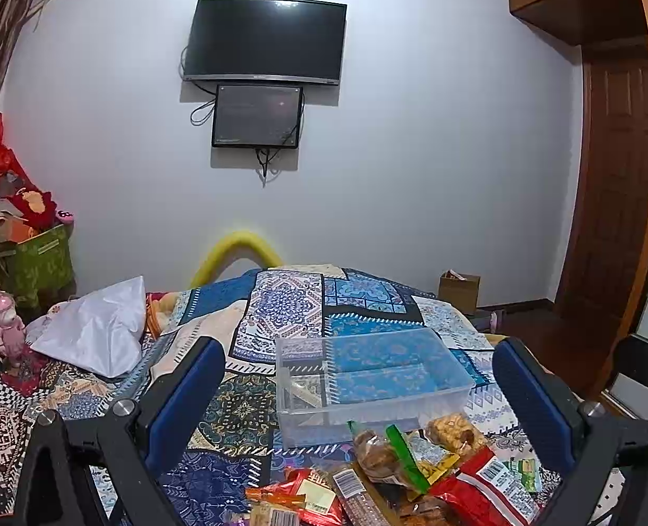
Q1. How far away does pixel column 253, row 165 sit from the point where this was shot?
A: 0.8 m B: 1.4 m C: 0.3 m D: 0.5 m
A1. B

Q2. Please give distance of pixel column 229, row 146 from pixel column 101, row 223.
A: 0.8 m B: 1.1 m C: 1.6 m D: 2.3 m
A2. A

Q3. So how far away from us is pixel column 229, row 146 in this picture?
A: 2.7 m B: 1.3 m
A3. B

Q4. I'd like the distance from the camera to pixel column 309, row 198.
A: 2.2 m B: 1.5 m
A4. B

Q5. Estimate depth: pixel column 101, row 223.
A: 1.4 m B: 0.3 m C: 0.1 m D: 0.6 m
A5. A

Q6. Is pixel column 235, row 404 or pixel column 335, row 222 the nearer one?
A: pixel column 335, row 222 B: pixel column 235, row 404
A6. B

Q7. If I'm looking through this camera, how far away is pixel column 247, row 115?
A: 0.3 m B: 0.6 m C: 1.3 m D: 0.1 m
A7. C

